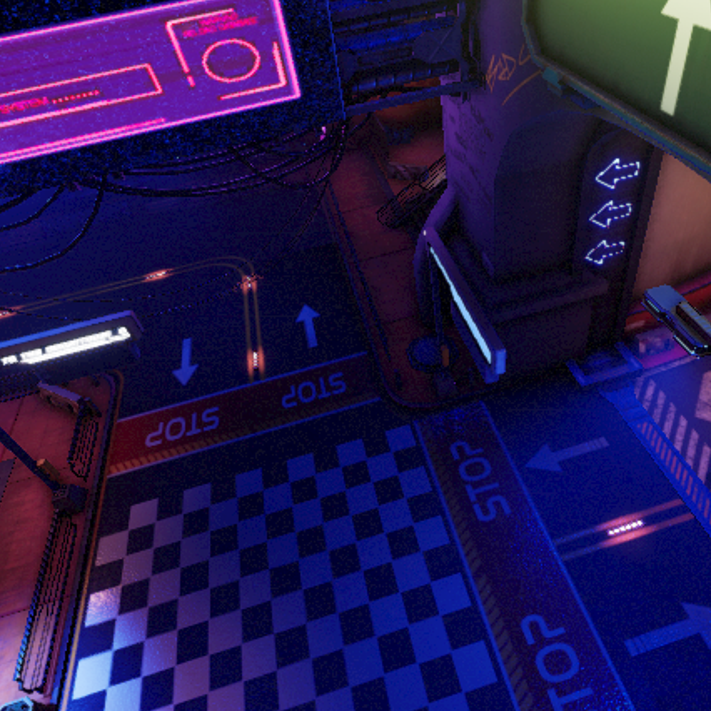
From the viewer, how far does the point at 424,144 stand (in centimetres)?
3452

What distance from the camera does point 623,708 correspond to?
1307cm

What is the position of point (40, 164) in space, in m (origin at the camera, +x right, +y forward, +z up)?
(-7.07, 12.32, 4.39)

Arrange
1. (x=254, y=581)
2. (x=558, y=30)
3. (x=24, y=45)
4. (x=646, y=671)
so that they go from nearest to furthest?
(x=558, y=30) < (x=24, y=45) < (x=646, y=671) < (x=254, y=581)

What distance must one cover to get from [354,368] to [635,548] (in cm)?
1167

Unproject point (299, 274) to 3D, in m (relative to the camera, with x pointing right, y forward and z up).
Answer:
(-2.74, 27.22, 4.23)

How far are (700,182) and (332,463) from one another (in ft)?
51.8

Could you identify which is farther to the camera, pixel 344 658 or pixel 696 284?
pixel 696 284

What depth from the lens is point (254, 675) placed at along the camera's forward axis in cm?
1527

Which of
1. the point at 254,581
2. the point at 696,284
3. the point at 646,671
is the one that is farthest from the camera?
the point at 696,284

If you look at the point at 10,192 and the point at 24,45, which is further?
the point at 10,192

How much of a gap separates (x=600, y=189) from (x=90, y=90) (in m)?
13.4

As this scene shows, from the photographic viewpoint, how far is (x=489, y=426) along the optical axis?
62.4ft

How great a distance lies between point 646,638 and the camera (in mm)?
13871

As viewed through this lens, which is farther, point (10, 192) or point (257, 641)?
point (257, 641)

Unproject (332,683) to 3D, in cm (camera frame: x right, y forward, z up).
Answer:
(-50, 1474, -840)

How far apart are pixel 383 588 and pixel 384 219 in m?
19.3

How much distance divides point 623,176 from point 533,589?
480 inches

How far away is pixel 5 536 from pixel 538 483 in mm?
17863

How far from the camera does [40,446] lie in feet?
72.5

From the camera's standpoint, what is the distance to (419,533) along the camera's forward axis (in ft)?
55.5

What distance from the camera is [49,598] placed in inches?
671

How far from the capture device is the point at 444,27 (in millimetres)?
11943
